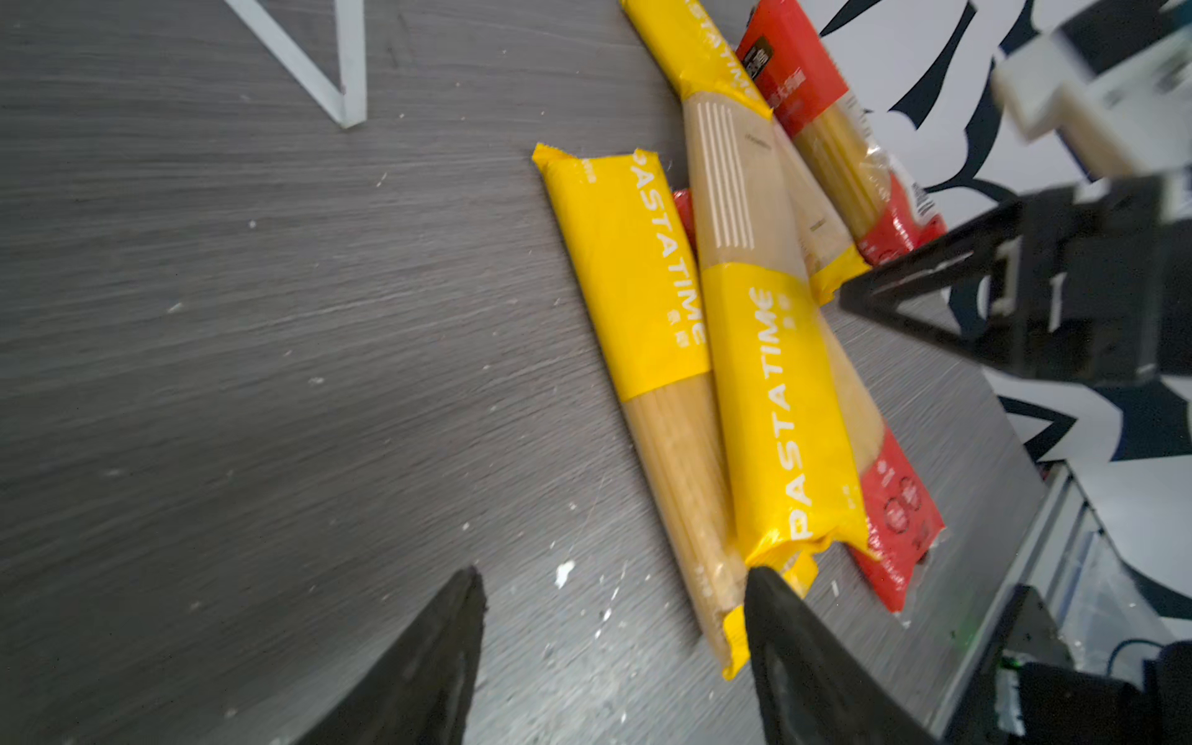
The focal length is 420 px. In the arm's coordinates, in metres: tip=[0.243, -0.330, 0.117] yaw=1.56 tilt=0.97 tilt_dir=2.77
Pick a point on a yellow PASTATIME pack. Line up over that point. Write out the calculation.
Yellow PASTATIME pack: at (610, 195)
Spot straight below the gripper: (494, 578)
Error right in the image ≈ 0.040 m
Error up in the image ≈ 0.190 m
Image right, in the arm's axes = (cos(yaw), sin(yaw)) = (cos(1.56), sin(1.56)) = (0.011, 1.000)
Image up, in the arm's axes = (-sin(yaw), cos(yaw)) = (-1.000, 0.011)
Move = error right × image right + error up × image up = 0.040 × (0.011, 1.000) + 0.190 × (-1.000, 0.011) = (-0.190, 0.042) m
New position = tip + move = (0.243, -0.330) + (-0.190, 0.042) = (0.053, -0.288) m
Length of the move = √((-0.190)² + 0.042²) = 0.195 m
Lined up before the move (within 0.02 m)? 0.195 ≥ 0.02, so no
